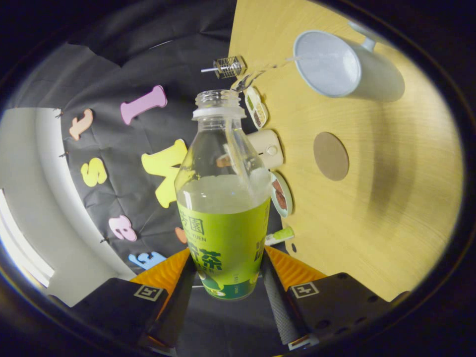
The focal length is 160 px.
If you stretched a string from the cream cylinder located at x=268, y=147 straight to the point at x=141, y=278, how long would it be in centimetres? Format: JSON

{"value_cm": 45.6}

i need the depth for the point at x=142, y=110
Use centimetres. Format: JSON

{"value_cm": 67.0}

How far away from the viewer does the point at x=99, y=230 sit in centimetres? Format: JSON

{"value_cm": 90.8}

Tell me how much more distant the point at x=100, y=182 is than the cream cylinder located at x=268, y=147. Use centimetres. Format: JSON

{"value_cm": 33.1}

Can you tell me whether the point at x=254, y=66 or the point at x=202, y=98 is closer to the camera? Format: JSON

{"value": "point at x=202, y=98"}

Answer this for the image: the point at x=141, y=278 closer to the camera than the point at x=161, y=226? Format: JSON

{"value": true}

